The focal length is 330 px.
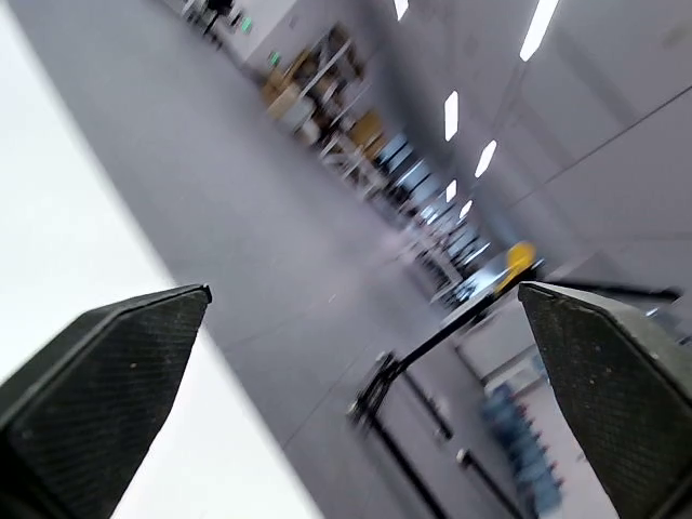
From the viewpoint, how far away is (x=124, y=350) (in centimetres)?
6.6

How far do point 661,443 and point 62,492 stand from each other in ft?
0.33

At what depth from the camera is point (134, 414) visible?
0.07 metres

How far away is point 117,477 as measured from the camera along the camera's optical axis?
2.58 inches

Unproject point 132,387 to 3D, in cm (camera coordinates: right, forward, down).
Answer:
(-4.8, 6.9, 2.4)

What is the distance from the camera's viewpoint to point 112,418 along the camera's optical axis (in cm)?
6.4

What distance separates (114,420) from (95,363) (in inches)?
0.52

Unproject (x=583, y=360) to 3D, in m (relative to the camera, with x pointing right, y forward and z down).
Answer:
(0.049, 0.072, 0.019)

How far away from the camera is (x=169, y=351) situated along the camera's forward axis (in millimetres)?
81

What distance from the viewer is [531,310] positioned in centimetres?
9.5

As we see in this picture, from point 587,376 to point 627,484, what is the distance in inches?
0.81

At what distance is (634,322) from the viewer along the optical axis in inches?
2.52

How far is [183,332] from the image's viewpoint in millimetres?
88

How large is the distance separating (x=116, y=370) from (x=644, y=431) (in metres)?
0.10

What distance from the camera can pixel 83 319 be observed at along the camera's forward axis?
0.211 feet

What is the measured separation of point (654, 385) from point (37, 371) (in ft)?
0.34

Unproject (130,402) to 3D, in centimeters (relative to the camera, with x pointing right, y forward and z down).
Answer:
(-4.8, 6.8, 2.7)
